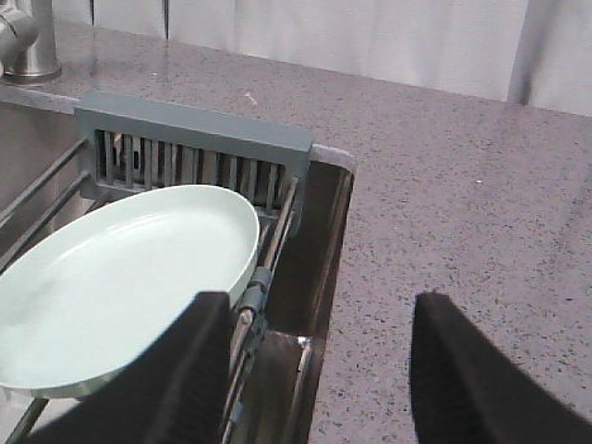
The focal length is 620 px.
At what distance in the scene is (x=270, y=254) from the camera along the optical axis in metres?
0.419

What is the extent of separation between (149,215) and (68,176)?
98mm

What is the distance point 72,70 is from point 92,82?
0.109 ft

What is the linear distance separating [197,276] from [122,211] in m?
0.100

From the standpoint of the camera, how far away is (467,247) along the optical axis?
0.415 metres

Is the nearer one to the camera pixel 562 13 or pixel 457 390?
pixel 457 390

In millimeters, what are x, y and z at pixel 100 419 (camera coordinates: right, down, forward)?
(-23, 23, 76)

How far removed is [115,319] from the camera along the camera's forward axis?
0.398 m

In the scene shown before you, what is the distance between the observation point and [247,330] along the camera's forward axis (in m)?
0.352

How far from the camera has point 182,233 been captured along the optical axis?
454mm

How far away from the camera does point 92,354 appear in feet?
1.218

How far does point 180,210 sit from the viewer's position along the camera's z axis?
0.470m

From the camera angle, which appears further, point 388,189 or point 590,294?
point 388,189

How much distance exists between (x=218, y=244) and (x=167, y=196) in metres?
0.069

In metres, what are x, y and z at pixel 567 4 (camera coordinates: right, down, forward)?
(0.266, -0.213, 0.591)

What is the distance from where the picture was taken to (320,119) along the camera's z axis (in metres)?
0.556

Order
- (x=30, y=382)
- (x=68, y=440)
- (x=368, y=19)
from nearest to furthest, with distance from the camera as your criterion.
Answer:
1. (x=68, y=440)
2. (x=30, y=382)
3. (x=368, y=19)

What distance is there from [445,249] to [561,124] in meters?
0.282

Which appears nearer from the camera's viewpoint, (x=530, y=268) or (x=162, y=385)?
(x=162, y=385)

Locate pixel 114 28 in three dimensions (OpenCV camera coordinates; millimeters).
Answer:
(-194, -209, 672)

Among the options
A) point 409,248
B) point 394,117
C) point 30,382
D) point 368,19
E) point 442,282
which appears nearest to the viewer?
point 30,382

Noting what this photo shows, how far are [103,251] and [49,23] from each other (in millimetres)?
216

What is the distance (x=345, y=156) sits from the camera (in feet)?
1.662
